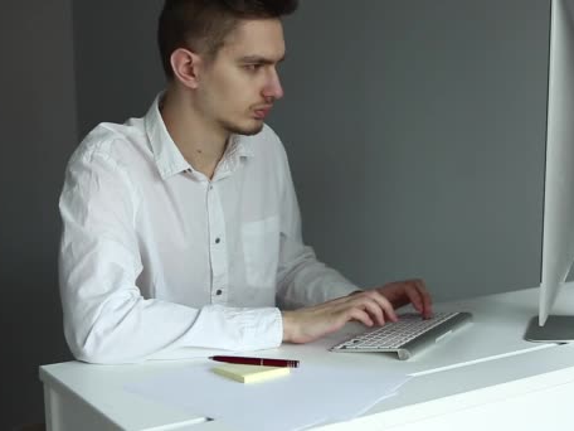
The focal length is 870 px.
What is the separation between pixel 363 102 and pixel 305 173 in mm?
343

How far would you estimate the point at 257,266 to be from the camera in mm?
1812

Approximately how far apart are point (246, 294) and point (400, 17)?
39.4 inches

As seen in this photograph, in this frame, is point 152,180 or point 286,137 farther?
point 286,137

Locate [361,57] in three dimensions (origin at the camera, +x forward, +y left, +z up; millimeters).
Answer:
(2528, -217, 458)

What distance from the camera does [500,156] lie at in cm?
217

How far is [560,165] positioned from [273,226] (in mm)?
853

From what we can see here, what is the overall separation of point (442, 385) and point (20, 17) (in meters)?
3.38

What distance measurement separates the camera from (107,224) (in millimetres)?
1372

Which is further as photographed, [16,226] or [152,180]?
[16,226]

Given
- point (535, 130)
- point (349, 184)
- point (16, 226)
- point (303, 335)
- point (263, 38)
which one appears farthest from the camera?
point (16, 226)

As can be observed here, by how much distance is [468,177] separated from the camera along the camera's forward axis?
88.7 inches

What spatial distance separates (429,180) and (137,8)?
1903 millimetres

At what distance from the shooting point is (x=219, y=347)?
1228 mm

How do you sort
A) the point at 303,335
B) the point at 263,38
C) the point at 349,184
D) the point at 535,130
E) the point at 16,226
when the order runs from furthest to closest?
1. the point at 16,226
2. the point at 349,184
3. the point at 535,130
4. the point at 263,38
5. the point at 303,335

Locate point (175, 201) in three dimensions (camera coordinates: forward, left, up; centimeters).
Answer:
(166, 21, 3)

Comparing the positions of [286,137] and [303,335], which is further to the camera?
[286,137]

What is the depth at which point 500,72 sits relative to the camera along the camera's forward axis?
84.7 inches

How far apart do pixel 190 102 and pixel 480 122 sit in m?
0.86

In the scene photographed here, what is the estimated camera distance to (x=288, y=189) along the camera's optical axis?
6.31ft

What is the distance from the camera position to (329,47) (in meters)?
2.64

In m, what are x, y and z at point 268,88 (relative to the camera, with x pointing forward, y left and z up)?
(1.59, 0.03, 0.23)

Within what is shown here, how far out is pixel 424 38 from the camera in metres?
2.33
